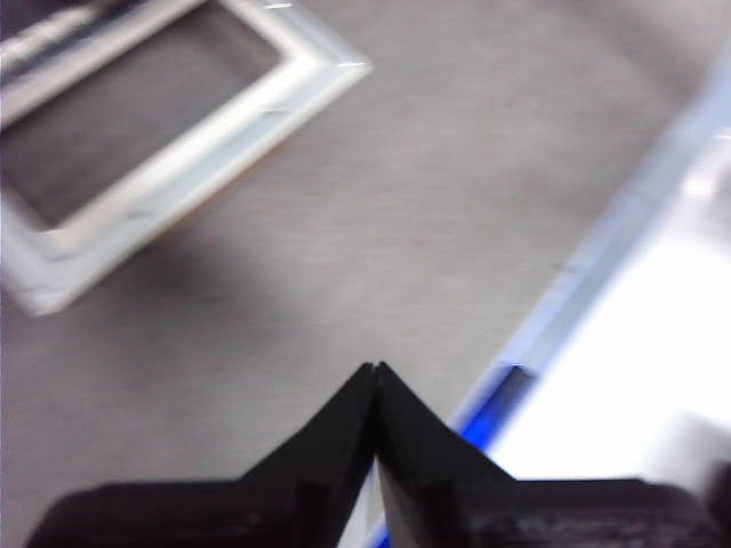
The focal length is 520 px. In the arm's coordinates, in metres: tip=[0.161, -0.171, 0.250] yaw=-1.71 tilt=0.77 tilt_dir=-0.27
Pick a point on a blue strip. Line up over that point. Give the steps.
Blue strip: at (491, 400)
Spot straight below the gripper: (331, 461)
Gap right in the image ~ 0.112 m
Gap up in the image ~ 0.042 m
Image right, in the arm's axes = (cos(yaw), sin(yaw)) = (cos(-1.71), sin(-1.71)) = (-0.139, -0.990)
Image up, in the arm's axes = (-sin(yaw), cos(yaw)) = (0.990, -0.139)
Move = gap right * image right + gap up * image up = 0.112 * (-0.139, -0.990) + 0.042 * (0.990, -0.139) = (0.026, -0.117) m
Target = tip + move = (0.161, -0.171) + (0.026, -0.117) = (0.187, -0.288) m
Distance to move = sqrt(0.026**2 + (-0.117)**2) = 0.120 m
Already lined up (within 0.02 m)? 0.120 >= 0.02, so no
